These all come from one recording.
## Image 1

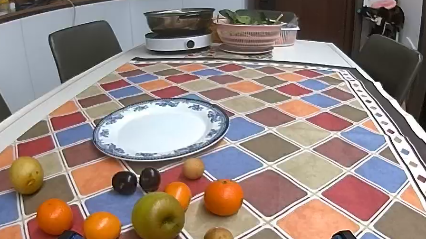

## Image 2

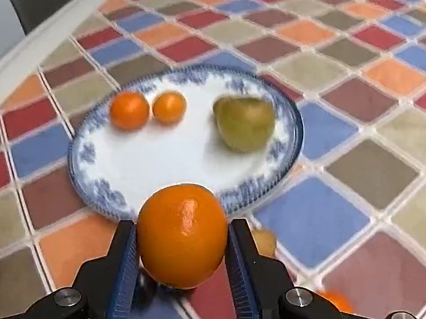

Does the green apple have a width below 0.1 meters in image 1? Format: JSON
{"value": true}

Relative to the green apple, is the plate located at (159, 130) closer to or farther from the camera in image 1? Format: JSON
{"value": "farther"}

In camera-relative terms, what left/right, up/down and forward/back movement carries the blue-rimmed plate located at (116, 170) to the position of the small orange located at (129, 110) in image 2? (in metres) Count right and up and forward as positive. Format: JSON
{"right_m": 0.008, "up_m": 0.055, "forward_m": 0.026}

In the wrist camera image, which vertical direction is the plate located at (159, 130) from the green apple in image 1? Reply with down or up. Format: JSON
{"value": "up"}

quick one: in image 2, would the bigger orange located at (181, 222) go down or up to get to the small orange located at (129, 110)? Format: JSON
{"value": "up"}

